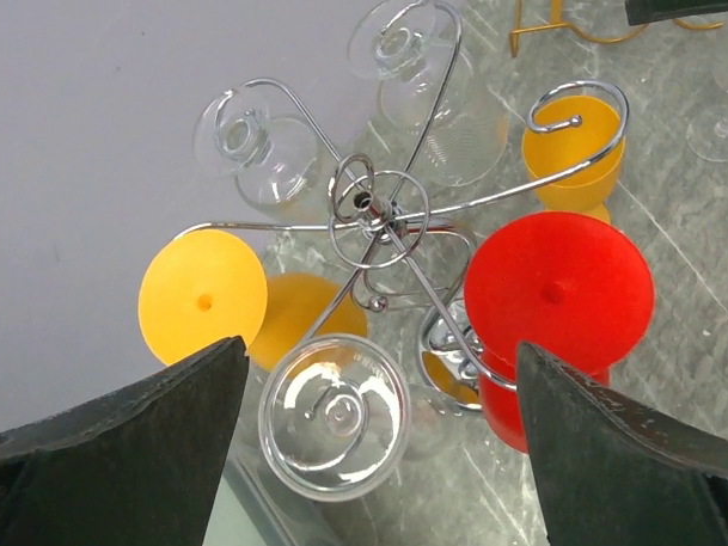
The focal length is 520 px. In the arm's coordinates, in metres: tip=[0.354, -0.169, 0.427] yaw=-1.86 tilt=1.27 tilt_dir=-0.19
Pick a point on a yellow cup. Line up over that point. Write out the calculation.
Yellow cup: at (557, 149)
Going straight down, the gripper lands at: (489, 425)
Offset right in the picture ≈ 0.062 m
Offset up in the picture ≈ 0.252 m
Picture right, in the arm's axes = (cos(yaw), sin(yaw)) = (cos(-1.86), sin(-1.86)) = (-0.285, -0.958)
Picture up, in the arm's axes = (-sin(yaw), cos(yaw)) = (0.958, -0.285)
Move = offset right × picture right + offset up × picture up = 0.062 × (-0.285, -0.958) + 0.252 × (0.958, -0.285) = (0.224, -0.131) m
Goal = tip + move = (0.354, -0.169) + (0.224, -0.131) = (0.578, -0.300) m
Length of the move = √(0.224² + (-0.131)²) = 0.259 m
Lined up already (within 0.02 m)? 0.259 ≥ 0.02, so no
